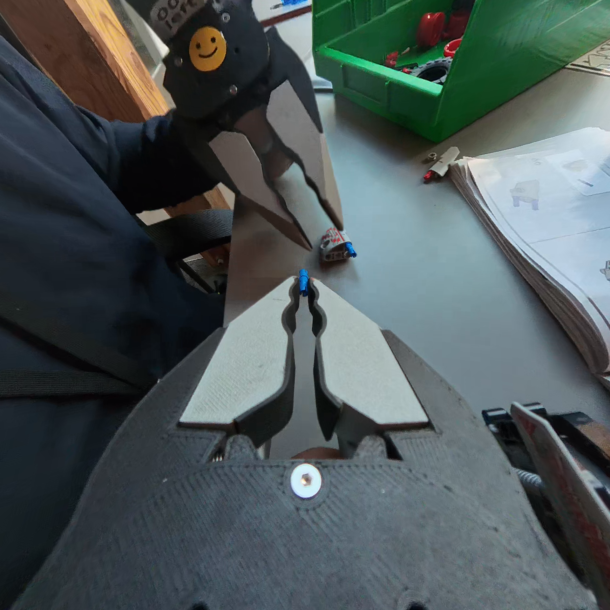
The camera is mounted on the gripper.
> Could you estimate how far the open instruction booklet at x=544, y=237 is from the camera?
Along the camera's viewing axis, the open instruction booklet at x=544, y=237 is 0.175 m out.
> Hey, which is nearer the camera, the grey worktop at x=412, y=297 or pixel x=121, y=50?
Comparing how far the grey worktop at x=412, y=297 and pixel x=121, y=50 are from the camera, the nearer is the grey worktop at x=412, y=297.
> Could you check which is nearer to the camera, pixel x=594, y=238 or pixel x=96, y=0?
Comparing how far pixel x=594, y=238 and pixel x=96, y=0 are from the camera, the nearer is pixel x=594, y=238.
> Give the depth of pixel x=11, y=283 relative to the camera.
Pixel x=11, y=283 is at a depth of 0.158 m.
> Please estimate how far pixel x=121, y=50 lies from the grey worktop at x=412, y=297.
Between pixel x=121, y=50 and the grey worktop at x=412, y=297, the distance is 1.001 m.
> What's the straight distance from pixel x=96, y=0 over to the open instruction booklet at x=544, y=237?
The distance separating pixel x=96, y=0 and the open instruction booklet at x=544, y=237 is roughly 1.061 m.
